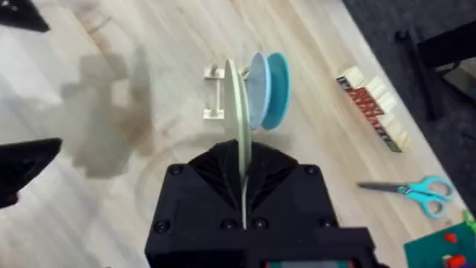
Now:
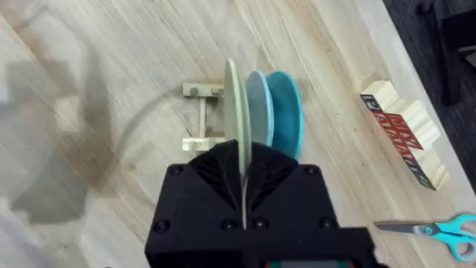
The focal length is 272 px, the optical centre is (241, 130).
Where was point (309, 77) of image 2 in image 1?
[296, 66]
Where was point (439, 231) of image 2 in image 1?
[411, 190]
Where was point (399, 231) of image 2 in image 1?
[377, 189]
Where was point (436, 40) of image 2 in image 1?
[414, 62]
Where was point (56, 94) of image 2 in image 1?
[113, 79]
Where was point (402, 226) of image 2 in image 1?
[380, 187]
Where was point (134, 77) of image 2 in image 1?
[168, 65]
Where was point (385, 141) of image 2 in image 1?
[359, 115]
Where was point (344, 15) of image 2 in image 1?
[320, 22]
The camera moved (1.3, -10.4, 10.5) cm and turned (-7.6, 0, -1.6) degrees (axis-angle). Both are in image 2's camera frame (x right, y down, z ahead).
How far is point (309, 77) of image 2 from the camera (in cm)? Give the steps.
Match in image 1: (296, 66)
Lens distortion: small
Corrected for the turn = (296, 66) rotated by (7.6, 0, 1.6) degrees = (301, 28)
Parallax in y = 28 - 77 = -49 px
Pixels from centre = 28 - 130 = -102 px
Depth = (focal length · move down - pixels from centre · move ahead) / parallax = (272 · (-10.4) - (-102) · 10.5) / (-49) = (-2828.8 - (-1071)) / (-49) = -1757.8 / (-49) = 35.9 cm
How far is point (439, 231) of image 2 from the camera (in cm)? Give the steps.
Match in image 1: (411, 190)
Lens distortion: small
Corrected for the turn = (411, 190) rotated by (7.6, 0, 1.6) degrees = (406, 158)
Parallax in y = 158 - 231 = -73 px
Pixels from centre = 158 - 130 = 28 px
Depth = (focal length · move down - pixels from centre · move ahead) / parallax = (272 · (-10.4) - 28 · 10.5) / (-73) = (-2828.8 - 294) / (-73) = -3122.8 / (-73) = 42.8 cm
